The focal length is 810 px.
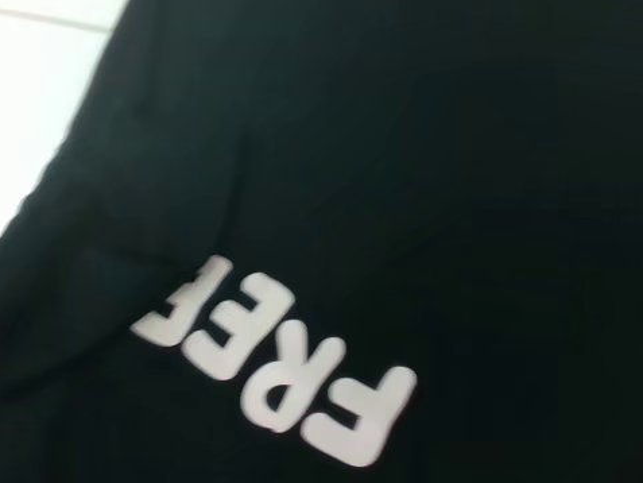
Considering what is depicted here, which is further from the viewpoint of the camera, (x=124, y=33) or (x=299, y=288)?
(x=124, y=33)

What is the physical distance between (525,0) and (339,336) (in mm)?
202

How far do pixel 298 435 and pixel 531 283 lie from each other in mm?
115

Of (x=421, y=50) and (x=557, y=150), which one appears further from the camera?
(x=421, y=50)

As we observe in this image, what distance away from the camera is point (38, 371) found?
1.323 ft

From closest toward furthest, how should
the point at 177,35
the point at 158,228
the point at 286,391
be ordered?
the point at 286,391, the point at 158,228, the point at 177,35

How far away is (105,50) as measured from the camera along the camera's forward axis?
520mm

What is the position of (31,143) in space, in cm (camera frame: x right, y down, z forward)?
(-18.1, -6.1, 51.1)

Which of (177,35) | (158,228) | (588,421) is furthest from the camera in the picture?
(177,35)

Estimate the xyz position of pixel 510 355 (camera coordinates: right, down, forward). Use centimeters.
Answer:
(7.5, 4.5, 32.5)

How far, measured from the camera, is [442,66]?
420mm

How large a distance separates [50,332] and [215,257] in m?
0.093

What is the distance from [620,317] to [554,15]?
0.555 feet

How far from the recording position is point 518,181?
367mm

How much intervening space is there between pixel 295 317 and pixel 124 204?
5.21 inches

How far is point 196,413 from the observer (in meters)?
0.361

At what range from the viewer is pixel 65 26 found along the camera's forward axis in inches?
22.32

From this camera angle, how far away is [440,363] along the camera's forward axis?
334mm

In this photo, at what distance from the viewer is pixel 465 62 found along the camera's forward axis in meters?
0.416

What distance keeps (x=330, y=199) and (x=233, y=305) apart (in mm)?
71

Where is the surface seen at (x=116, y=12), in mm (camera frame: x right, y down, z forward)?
(-138, -154, 552)

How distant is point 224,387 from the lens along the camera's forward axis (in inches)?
14.30

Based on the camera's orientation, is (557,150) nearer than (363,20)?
Yes
